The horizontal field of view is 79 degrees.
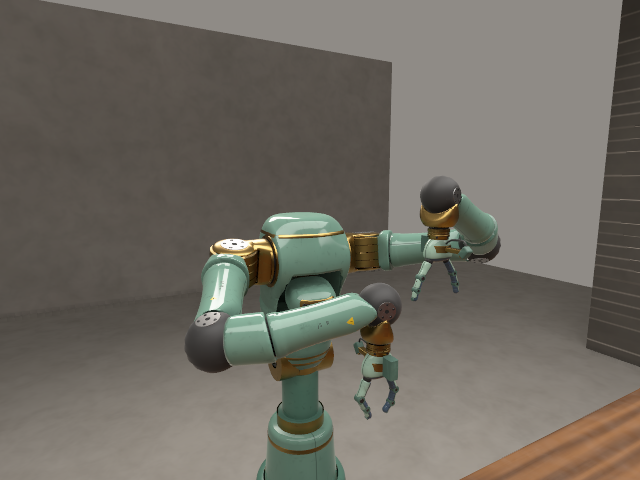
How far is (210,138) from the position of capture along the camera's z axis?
4.817 meters

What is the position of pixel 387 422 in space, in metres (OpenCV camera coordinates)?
(0.398, 1.076, 2.288)

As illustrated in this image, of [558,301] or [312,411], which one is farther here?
[558,301]

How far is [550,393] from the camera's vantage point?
102.11 inches

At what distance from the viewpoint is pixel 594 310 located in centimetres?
321.1

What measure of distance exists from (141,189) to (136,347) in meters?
1.991

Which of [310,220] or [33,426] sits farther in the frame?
[33,426]

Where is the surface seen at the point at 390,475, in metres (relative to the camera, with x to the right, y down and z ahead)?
(0.341, 1.138, 1.876)

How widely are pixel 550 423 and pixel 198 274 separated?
13.160ft

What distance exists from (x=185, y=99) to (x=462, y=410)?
430.7 cm

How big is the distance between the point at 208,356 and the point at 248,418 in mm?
2036

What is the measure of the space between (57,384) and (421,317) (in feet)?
10.477

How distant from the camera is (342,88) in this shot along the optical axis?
558.9 centimetres

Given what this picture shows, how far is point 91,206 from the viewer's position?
14.144 feet

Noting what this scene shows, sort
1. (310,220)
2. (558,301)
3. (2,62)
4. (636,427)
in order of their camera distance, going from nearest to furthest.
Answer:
(310,220), (636,427), (2,62), (558,301)

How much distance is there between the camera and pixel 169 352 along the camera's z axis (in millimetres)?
3234

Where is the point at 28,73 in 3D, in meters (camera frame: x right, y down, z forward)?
(-2.931, -1.674, 3.903)

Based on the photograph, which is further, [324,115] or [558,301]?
[324,115]

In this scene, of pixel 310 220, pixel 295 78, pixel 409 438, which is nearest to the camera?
pixel 310 220

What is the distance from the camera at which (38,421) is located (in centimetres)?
230.8

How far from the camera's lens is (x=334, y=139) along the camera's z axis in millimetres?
5636

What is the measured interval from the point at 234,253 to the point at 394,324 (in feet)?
10.846

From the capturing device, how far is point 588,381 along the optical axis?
108.14 inches
